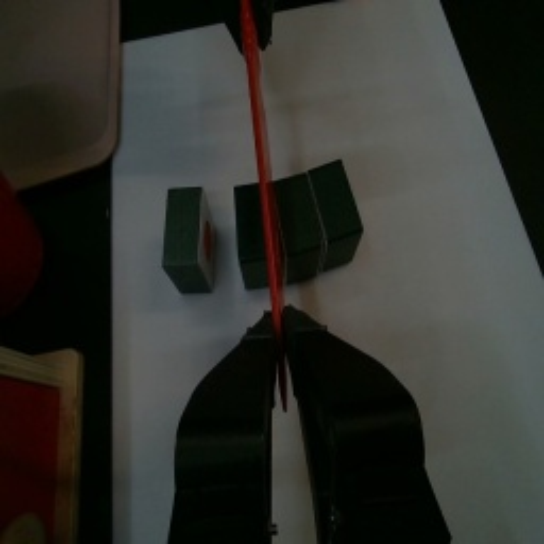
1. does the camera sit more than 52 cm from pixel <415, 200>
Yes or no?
no
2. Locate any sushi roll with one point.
<302, 222>
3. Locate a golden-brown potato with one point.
This photo doesn't show any golden-brown potato.
